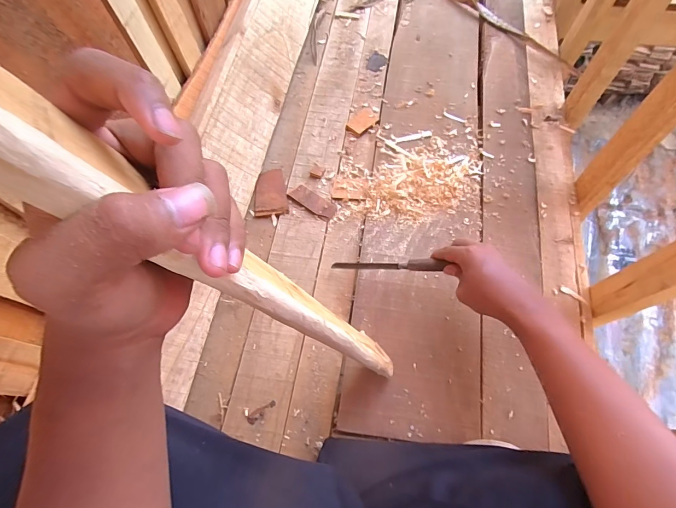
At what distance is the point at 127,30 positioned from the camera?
50.9 cm

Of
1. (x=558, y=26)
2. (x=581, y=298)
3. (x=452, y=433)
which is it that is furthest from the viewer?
(x=558, y=26)

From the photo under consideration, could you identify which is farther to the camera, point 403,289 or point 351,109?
point 351,109

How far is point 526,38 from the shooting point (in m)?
0.802

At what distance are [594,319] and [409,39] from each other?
69.7cm

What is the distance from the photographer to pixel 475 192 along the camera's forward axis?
2.113 ft

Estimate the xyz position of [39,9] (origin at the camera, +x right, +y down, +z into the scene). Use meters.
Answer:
(-0.319, -0.261, 0.384)

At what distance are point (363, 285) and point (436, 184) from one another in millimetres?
231

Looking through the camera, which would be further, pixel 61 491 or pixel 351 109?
pixel 351 109

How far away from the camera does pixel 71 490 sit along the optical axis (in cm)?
18.4

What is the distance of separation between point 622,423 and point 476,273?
0.630ft

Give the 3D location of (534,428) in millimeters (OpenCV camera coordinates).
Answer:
(268, 238, 491)

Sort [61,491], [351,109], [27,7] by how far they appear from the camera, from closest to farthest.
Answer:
[61,491]
[27,7]
[351,109]

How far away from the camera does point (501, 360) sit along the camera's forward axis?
1.723 ft

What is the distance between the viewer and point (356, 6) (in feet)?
2.918

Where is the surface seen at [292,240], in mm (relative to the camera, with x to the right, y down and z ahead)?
(-78, -24, 620)

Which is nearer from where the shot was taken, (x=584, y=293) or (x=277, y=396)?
(x=277, y=396)

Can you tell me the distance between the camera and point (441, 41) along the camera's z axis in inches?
32.43

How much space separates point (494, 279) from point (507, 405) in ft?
0.685

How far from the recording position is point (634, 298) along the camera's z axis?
479 mm

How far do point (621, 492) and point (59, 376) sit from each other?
38.8 cm

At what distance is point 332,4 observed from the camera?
0.888 meters

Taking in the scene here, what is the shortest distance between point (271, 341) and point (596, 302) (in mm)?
502
